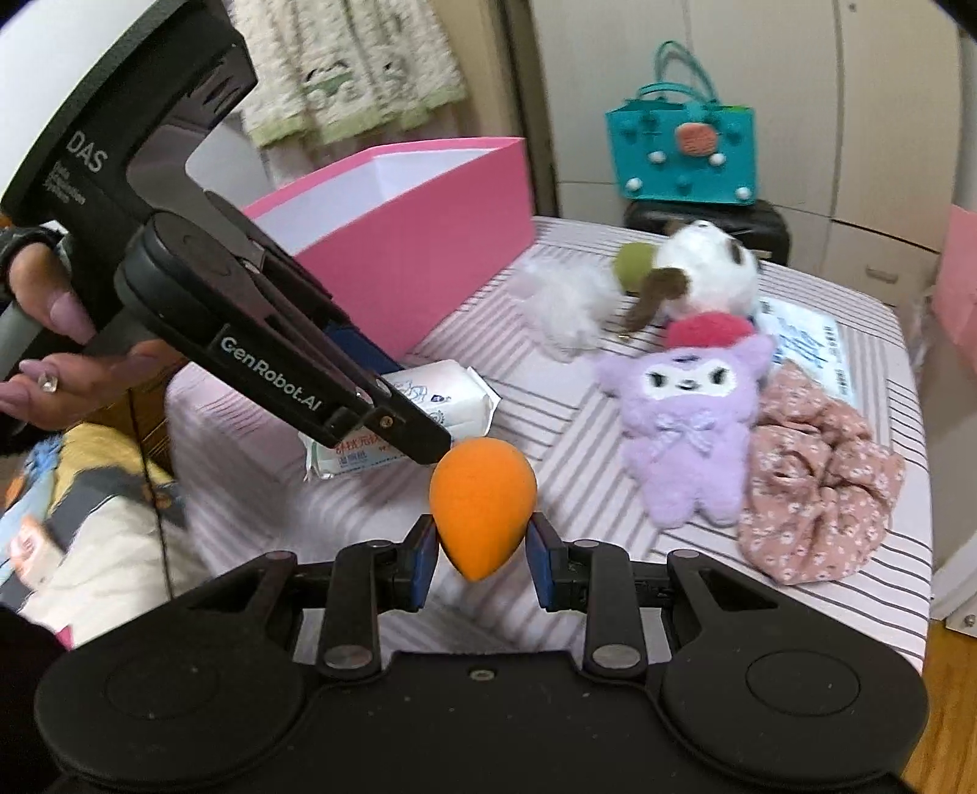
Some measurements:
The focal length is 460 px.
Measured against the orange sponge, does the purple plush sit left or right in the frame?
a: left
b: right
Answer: b
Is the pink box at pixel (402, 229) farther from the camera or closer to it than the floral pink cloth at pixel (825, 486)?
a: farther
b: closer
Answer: a
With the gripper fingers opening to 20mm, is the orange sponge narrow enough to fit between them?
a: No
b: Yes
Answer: a
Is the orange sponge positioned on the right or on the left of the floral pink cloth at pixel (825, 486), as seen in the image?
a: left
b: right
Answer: a
